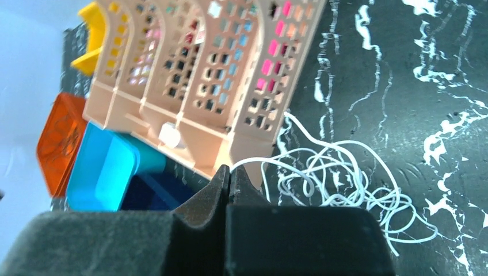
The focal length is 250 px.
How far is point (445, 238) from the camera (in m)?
0.21
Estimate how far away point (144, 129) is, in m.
0.44
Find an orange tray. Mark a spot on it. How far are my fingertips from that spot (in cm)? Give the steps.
Where the fingertips would meet: at (231, 170), depth: about 14.9 cm
Orange tray: at (60, 140), depth: about 64.6 cm
Forward = object depth - fingertip depth = 64.6 - 14.9 = 49.7 cm
Right of the fingertips: about -47.5 cm
Down from the fingertips: about -1.8 cm
Distance = sqrt(forward^2 + right^2 + down^2) = sqrt(49.7^2 + (-47.5)^2 + (-1.8)^2) = 68.8 cm
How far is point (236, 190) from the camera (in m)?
0.10
